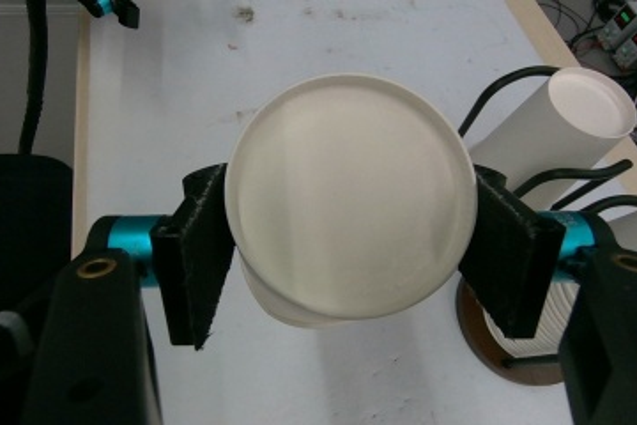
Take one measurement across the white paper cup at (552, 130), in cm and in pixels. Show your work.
True size ≈ 5.3 cm
Endpoints: (526, 101), (586, 167)
Size in pixels = √((586 - 526)² + (167 - 101)²) = 89 px
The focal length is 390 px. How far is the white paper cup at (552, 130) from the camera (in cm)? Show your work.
Depth = focal length · true size / size in pixels = 390 · 5.3 / 89 = 23.2 cm
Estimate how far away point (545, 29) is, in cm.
51.0
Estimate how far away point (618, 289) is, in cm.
6.3
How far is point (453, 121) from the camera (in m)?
0.400
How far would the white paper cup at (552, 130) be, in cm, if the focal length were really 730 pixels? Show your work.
Depth = focal length · true size / size in pixels = 730 · 5.3 / 89 = 43.5 cm
